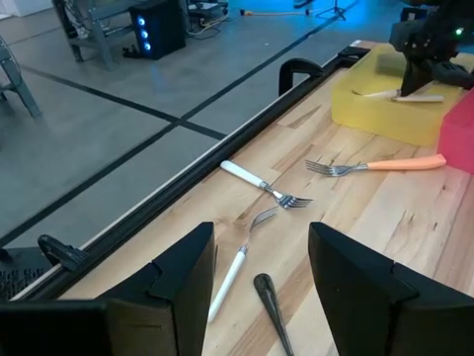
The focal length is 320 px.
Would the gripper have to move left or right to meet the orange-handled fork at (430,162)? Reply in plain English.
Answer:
With respect to the fingers, the orange-handled fork at (430,162) is located on the right.
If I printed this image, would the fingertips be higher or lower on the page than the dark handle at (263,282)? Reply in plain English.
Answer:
In the image, the fingertips appear higher than the dark handle at (263,282).
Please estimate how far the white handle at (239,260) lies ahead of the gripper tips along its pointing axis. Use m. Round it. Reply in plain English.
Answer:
For the fingertips to be even with the white handle at (239,260), the arm must advance 0.22 m.
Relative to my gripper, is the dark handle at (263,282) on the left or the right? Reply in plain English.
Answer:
Compared with the jaws, the dark handle at (263,282) is off to the right.
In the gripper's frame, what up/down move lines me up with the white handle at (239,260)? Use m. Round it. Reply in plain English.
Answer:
The TCP, moving up or down in gripper coordinates to center on the white handle at (239,260), needs to go 0.16 m down.
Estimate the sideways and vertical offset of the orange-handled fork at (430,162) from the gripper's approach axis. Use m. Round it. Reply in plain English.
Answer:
The alignment correction needed for the orange-handled fork at (430,162) in the tool frame is 0.28 m right and 0.08 m down.
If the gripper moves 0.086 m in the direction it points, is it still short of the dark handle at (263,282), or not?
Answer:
yep
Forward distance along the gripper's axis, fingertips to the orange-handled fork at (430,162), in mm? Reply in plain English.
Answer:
Projected onto the approach axis, the distance from the fingertips to the orange-handled fork at (430,162) comes to 347 mm.
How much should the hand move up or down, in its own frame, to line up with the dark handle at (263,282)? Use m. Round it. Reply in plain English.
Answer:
For the arm to point straight at the dark handle at (263,282), its up/down shift in the gripper's frame is 0.17 m down.
